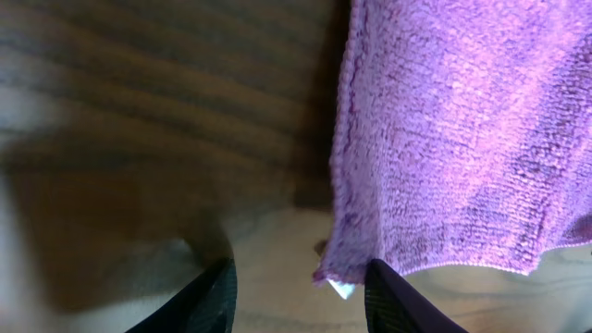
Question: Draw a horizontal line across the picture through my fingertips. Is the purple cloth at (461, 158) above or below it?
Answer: above

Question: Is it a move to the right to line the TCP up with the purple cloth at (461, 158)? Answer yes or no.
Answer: yes

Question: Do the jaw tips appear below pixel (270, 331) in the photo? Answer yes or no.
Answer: no

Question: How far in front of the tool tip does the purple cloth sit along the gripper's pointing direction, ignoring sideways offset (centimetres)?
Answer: 4.7 cm

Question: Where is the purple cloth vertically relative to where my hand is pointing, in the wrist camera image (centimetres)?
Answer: up: 1.9 cm

